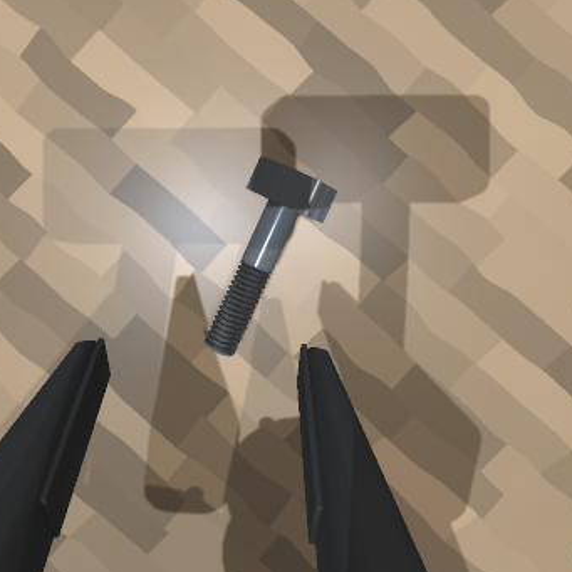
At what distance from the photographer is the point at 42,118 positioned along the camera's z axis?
0.559ft

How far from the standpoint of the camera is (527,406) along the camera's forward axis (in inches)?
7.69

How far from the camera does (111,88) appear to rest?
169mm

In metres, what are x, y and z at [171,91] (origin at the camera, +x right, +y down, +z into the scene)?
(-0.042, -0.072, 0.170)

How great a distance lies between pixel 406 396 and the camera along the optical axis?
7.62 inches

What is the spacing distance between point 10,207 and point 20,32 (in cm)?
6.5

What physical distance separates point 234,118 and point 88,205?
64 mm

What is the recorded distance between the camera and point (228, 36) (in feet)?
0.549

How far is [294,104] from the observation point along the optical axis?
0.173 m

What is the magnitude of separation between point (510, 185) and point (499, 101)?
0.101ft

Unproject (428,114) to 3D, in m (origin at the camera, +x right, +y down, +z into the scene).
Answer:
(0.052, -0.063, 0.175)

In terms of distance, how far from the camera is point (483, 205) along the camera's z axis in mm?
181

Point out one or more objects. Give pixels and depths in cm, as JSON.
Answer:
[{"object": "bolt", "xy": [265, 244], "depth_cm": 16.1}]

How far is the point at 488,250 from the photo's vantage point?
0.184m
